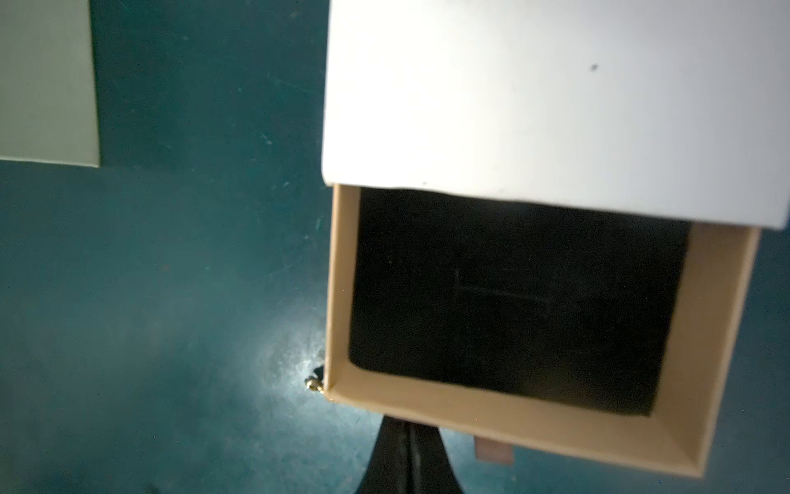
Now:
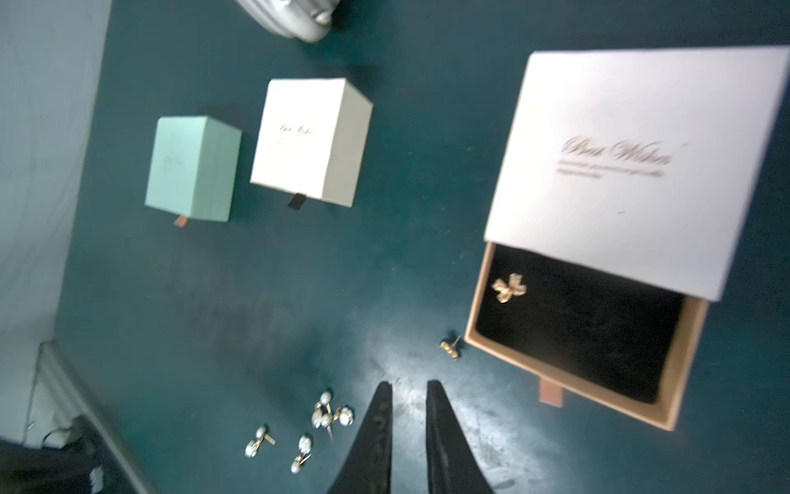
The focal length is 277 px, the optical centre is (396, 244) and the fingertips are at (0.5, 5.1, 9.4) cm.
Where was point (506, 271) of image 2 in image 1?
[385, 238]
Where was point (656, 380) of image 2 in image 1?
[651, 377]
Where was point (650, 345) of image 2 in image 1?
[640, 320]
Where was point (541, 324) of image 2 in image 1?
[459, 324]
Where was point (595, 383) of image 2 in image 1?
[556, 402]
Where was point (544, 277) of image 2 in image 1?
[455, 238]
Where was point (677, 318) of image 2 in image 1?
[682, 264]
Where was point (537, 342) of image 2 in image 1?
[457, 357]
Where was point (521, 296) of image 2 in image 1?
[419, 282]
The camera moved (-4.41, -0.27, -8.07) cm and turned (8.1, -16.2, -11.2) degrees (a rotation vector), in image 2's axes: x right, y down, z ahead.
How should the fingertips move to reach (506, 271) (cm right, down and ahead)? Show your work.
In image 1: (385, 238)
Lens distortion: small
With the camera's turn undone = (385, 238) rotated by (-8.1, 16.2, 11.2) degrees = (462, 284)
Parallax in x = 462 - 506 = -44 px
Pixels from centre = 462 - 396 = 66 px
Depth = (focal length * move right - pixels from centre * move ahead) / parallax = (277 * (-4.41) - 66 * (-8.07)) / (-44) = (-1221.57 - (-532.62)) / (-44) = -688.95 / (-44) = 15.7 cm
Right of the camera = (x - centre x) * depth / focal length = (506 - 396) * 15.7 / 277 = 6.2 cm
Down from the camera = (y - centre y) * depth / focal length = (271 - 244) * 15.7 / 277 = 1.5 cm
From the fingertips = (right, down, depth) - fingertips = (6.2, 1.5, 15.7) - (0.5, 5.1, 9.4) = (5.7, -3.6, 6.3) cm
Between the fingers? no
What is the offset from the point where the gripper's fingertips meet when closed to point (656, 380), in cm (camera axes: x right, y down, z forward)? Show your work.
In image 1: (651, 377)
Lens distortion: small
With the camera's turn undone = (651, 377) rotated by (-8.1, 16.2, 11.2) degrees = (848, 591)
Parallax in y = 591 - 380 = 211 px
Pixels from centre = 591 - 244 = 347 px
Depth = (focal length * move down - pixels from centre * move ahead) / parallax = (277 * (-0.27) - 347 * (-8.07)) / 211 = (-74.79 - (-2800.29)) / 211 = 2725.5 / 211 = 12.9 cm
Right of the camera ~ 12.1 cm
Down from the camera ~ 5.9 cm
From the fingertips = (right, down, depth) - fingertips = (12.1, 5.9, 12.9) - (0.5, 5.1, 9.4) = (11.6, 0.8, 3.5) cm
Between the fingers? no
